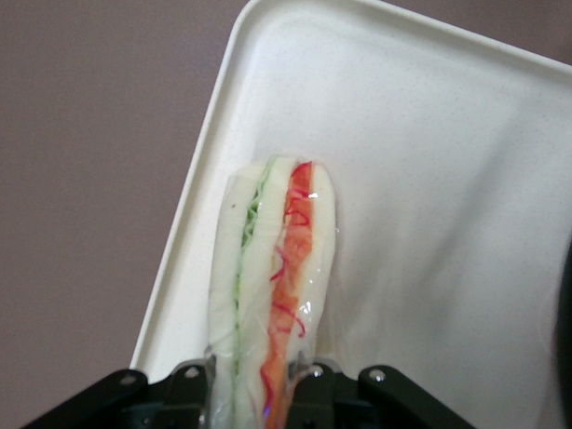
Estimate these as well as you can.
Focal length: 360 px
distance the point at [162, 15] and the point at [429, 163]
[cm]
15.5cm
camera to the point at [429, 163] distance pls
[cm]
17.7cm
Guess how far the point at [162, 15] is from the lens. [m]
0.182m
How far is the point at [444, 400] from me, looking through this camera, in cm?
19.1cm
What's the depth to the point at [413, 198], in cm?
18.0cm
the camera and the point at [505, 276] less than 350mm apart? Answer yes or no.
yes
